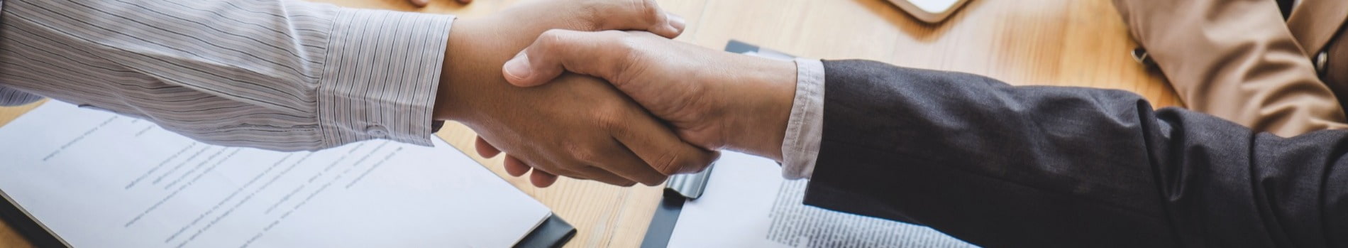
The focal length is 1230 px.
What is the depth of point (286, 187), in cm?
85.4
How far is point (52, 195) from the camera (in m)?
0.828
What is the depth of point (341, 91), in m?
0.804
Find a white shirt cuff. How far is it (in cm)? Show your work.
Location: (804, 121)
Opposite edges: (797, 178), (813, 60)
Span in the image = √((813 - 797)² + (178 - 60)²) = 119 px
Real span ≈ 7.8 cm
Distance = focal length · real span / span in the image = 1230 · 7.8 / 119 = 80.6 cm
